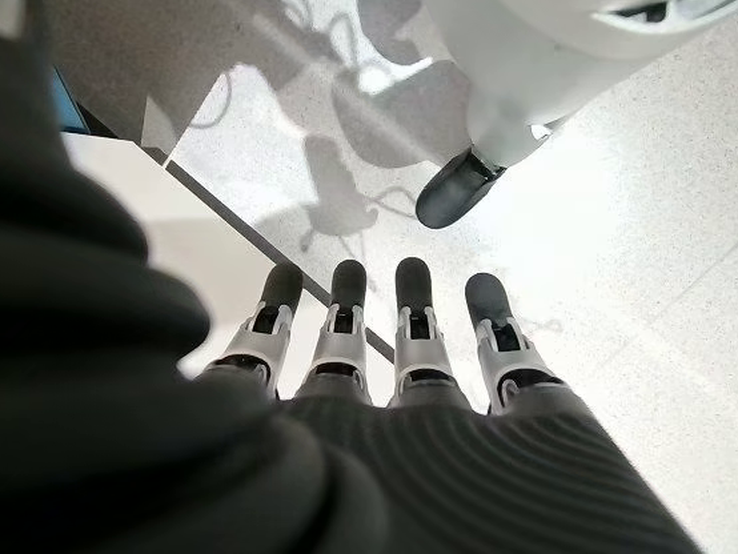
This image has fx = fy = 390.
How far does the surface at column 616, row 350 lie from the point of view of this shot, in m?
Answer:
0.515 m
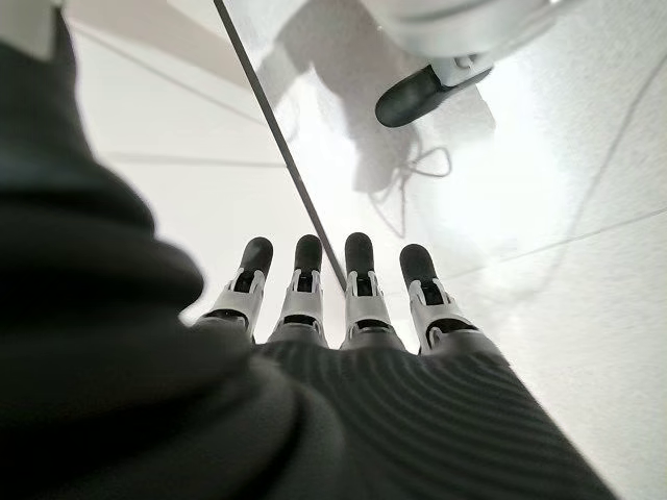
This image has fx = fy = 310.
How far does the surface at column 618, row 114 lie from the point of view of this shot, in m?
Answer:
0.409 m
